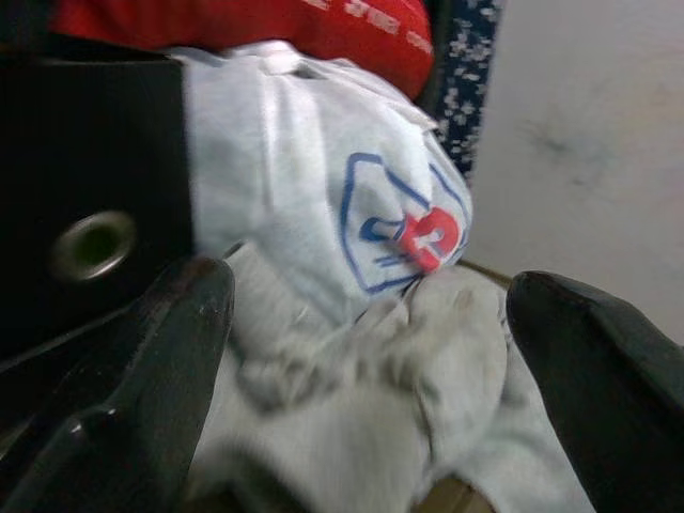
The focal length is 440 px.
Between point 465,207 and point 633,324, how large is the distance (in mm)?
340

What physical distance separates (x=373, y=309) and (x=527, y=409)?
103 mm

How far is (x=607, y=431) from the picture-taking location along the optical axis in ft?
0.225

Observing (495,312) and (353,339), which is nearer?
(353,339)

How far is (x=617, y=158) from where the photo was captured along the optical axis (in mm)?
873

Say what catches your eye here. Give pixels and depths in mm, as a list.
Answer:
- crumpled grey cloth (426, 363): 187 mm

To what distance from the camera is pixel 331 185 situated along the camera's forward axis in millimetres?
278

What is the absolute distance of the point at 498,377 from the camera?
23.0cm

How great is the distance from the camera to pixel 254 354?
20.2cm

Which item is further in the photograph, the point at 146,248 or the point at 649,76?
the point at 649,76

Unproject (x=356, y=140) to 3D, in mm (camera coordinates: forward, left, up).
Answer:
(298, -8, 79)

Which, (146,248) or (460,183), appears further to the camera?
(460,183)

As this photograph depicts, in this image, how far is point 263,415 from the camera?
0.171 meters

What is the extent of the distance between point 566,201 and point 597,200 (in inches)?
2.31

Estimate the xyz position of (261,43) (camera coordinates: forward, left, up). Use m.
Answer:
(0.334, 0.065, 0.164)

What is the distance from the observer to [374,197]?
0.296 metres

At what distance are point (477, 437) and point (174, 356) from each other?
0.170 m

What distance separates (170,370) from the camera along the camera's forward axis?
0.220 ft
